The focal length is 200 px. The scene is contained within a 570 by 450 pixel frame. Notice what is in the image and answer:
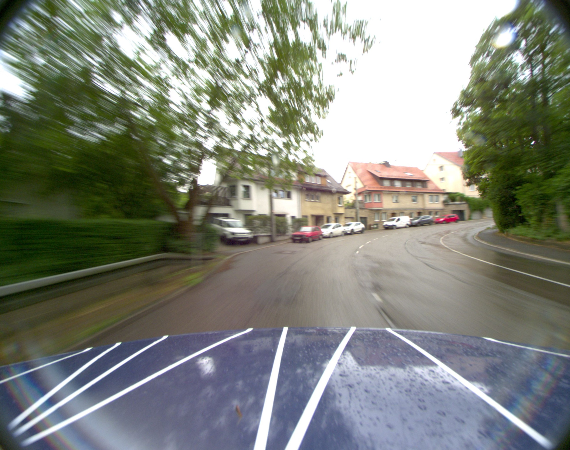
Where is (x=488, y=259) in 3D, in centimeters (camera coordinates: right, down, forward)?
(833, 133, 822)

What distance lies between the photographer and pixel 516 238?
36.8ft

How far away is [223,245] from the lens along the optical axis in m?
15.1

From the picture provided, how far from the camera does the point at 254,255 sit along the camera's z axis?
36.7 ft

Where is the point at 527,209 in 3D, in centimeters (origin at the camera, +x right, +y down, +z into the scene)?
(1338, -100, 1107)

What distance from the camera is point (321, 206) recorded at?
26842 millimetres

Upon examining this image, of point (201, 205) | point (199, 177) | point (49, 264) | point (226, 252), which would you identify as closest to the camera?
point (49, 264)

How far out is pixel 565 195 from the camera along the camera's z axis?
8.20 m

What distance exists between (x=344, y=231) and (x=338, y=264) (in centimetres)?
1559

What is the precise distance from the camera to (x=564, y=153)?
353 inches

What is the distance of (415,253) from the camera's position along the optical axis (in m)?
10.5

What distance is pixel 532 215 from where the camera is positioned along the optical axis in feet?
34.2

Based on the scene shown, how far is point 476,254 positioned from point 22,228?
15.8 metres

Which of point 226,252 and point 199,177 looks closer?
point 199,177

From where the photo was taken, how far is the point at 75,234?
5614 millimetres

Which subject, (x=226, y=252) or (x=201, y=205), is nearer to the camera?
(x=226, y=252)

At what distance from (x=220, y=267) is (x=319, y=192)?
69.9ft

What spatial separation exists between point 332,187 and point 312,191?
138 inches

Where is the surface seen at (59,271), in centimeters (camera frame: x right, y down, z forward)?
(-591, 115, 521)

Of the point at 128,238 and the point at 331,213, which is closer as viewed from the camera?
the point at 128,238

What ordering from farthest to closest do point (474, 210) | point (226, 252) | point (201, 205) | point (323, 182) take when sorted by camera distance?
point (474, 210) → point (323, 182) → point (201, 205) → point (226, 252)

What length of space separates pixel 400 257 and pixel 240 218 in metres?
15.1

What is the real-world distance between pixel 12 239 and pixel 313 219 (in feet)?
76.5
